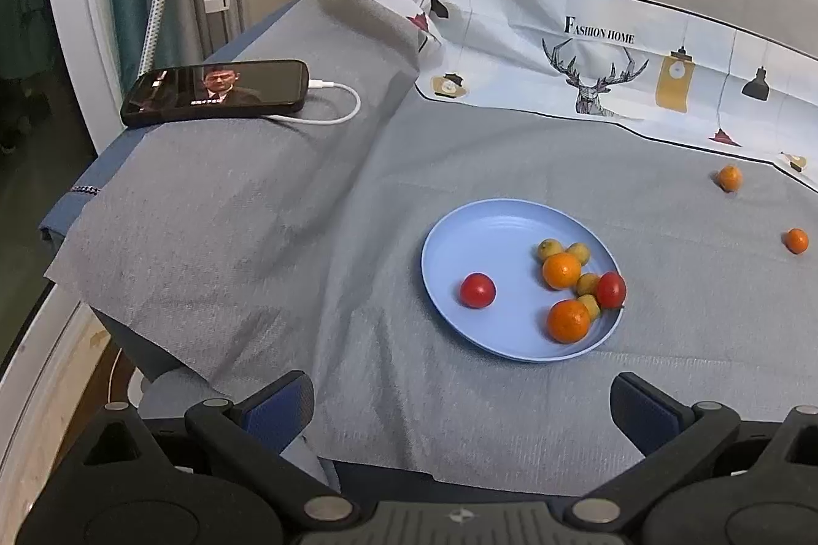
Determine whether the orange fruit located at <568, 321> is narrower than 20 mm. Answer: no
